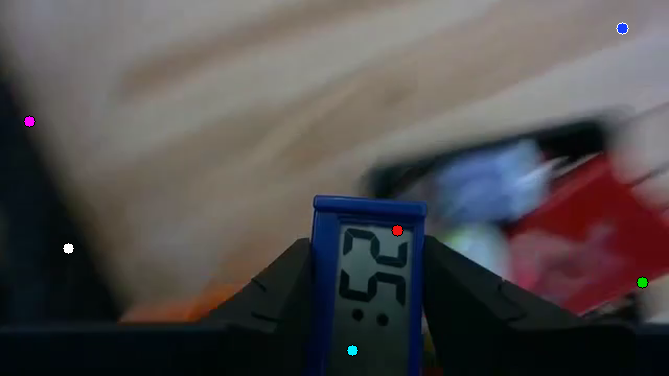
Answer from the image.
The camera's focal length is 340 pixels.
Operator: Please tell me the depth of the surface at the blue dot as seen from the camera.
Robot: 20.1 cm
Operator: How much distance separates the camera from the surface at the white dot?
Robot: 17.8 cm
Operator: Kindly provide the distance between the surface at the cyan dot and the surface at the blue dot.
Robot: 24.4 cm
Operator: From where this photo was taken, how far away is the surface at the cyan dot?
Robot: 8.9 cm
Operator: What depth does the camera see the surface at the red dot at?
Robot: 9.4 cm
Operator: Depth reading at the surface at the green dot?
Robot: 13.7 cm
